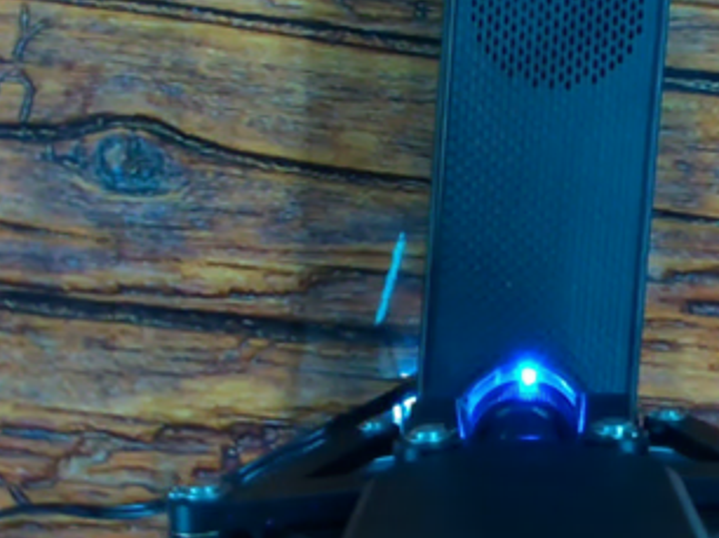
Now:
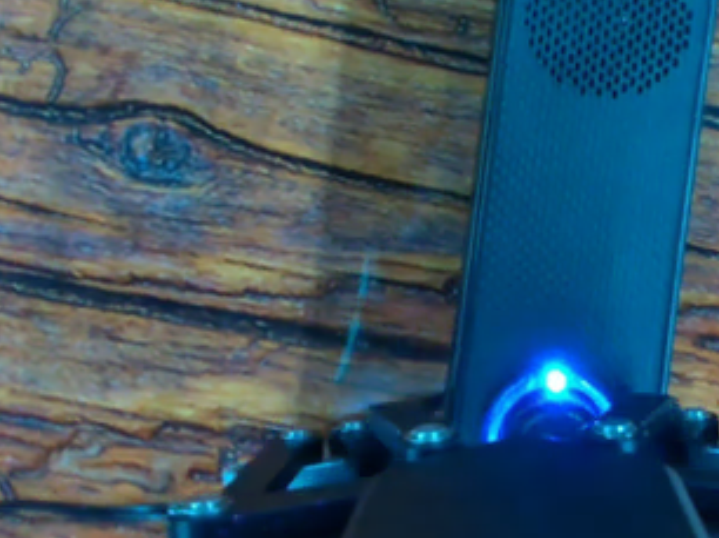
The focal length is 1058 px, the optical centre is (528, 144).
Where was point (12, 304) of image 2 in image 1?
[8, 321]
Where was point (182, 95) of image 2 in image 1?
[148, 103]
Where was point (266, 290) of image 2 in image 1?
[250, 289]
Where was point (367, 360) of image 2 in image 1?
[355, 350]
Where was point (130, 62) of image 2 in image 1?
[95, 75]
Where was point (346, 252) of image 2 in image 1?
[325, 246]
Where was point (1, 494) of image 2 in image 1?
[15, 503]
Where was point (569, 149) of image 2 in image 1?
[521, 132]
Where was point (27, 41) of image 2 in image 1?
out of view
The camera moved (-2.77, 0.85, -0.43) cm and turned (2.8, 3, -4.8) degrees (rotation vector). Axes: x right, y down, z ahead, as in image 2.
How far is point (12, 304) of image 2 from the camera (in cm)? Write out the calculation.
Same point in image 1: (8, 321)
Lens distortion: small
Without the rotation = (8, 321) rotated by (-2.8, -3, 4.8) degrees = (-83, 332)
Shift in x = -83 - 12 = -95 px
Pixels from centre = -83 - 528 = -611 px
Depth = (focal length * move right - pixels from centre * move ahead) / shift = (1058 * (-2.77) - (-611) * (-0.43)) / (-95) = (-2930.66 - 262.73) / (-95) = -3193.39 / (-95) = 33.6 cm
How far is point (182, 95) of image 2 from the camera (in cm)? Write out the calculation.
Same point in image 1: (148, 103)
Lens distortion: small
Without the rotation = (148, 103) rotated by (-2.8, -3, 4.8) degrees = (88, 120)
Shift in x = 88 - 182 = -94 px
Pixels from centre = 88 - 528 = -440 px
Depth = (focal length * move right - pixels from centre * move ahead) / shift = (1058 * (-2.77) - (-440) * (-0.43)) / (-94) = (-2930.66 - 189.2) / (-94) = -3119.86 / (-94) = 33.2 cm
